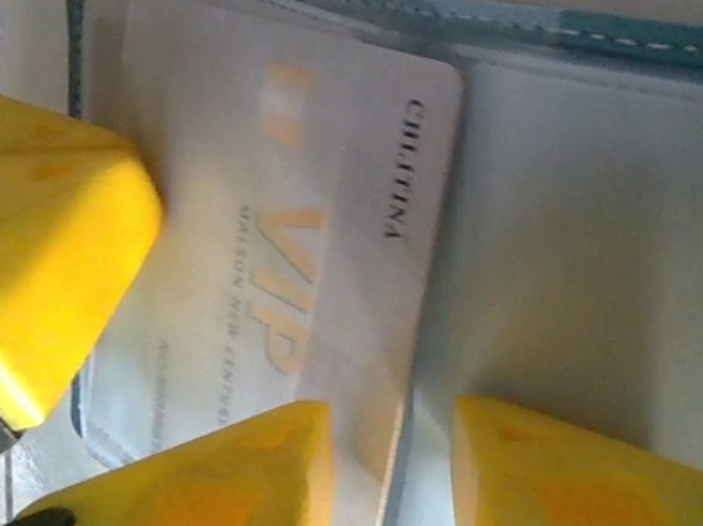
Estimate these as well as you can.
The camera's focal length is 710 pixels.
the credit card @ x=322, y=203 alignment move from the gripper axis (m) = left 0.009 / up 0.024
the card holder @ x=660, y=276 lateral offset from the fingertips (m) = right 0.031
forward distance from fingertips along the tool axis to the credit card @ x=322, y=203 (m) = 0.020
